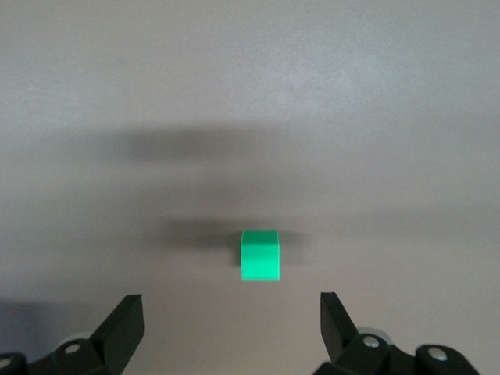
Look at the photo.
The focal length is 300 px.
(1) What width must the gripper clear to close on the green cube? Reply in plain English.
Solution: Measured across, the green cube comes to 1.4 inches.
(2) distance camera the green cube
Reply in plain English.
Solution: The camera depth at the green cube is 10.4 inches.
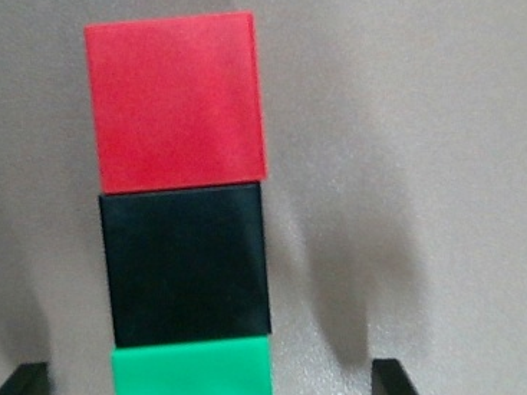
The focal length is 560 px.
(3) What width must the gripper clear to close on the black cube at <184, 266>? Reply in plain English.
Solution: Measured across, the black cube at <184, 266> comes to 1.3 inches.
(4) distance camera the red cube at <175, 102>
Reply in plain English.
Solution: The camera depth at the red cube at <175, 102> is 4.3 inches.
